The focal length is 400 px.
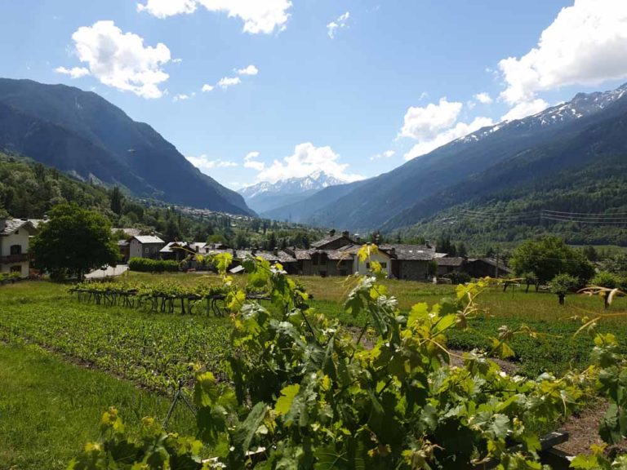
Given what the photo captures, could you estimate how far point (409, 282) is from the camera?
70062 mm

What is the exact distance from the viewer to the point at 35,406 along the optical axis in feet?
31.9

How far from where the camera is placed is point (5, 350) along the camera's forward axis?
16.0 m

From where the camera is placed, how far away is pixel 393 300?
2176mm

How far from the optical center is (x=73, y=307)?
3011cm

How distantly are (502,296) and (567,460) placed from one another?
5099 centimetres

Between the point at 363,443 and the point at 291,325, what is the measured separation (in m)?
0.77

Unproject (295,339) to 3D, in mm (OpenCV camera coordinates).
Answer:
(-98, 579, 2223)

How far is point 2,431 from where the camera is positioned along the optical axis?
8164mm

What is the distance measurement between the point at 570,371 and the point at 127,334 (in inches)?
791

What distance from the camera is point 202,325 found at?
22750mm

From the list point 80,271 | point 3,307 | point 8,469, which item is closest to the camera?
point 8,469

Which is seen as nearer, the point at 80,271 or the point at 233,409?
the point at 233,409

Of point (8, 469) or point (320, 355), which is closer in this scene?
point (320, 355)

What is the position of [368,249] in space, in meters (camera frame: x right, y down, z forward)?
(0.32, 0.08, 2.32)

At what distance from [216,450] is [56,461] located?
6930 millimetres

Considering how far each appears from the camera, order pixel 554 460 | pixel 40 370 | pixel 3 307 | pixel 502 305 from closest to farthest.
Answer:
pixel 554 460, pixel 40 370, pixel 3 307, pixel 502 305

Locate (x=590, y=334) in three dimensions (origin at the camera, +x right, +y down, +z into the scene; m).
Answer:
(1.53, 0.55, 2.20)

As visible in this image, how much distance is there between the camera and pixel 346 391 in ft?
6.73

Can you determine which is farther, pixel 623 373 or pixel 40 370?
pixel 40 370

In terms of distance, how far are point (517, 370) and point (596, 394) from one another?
42.5 feet

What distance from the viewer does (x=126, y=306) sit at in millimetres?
32219

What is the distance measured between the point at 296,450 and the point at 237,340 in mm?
859
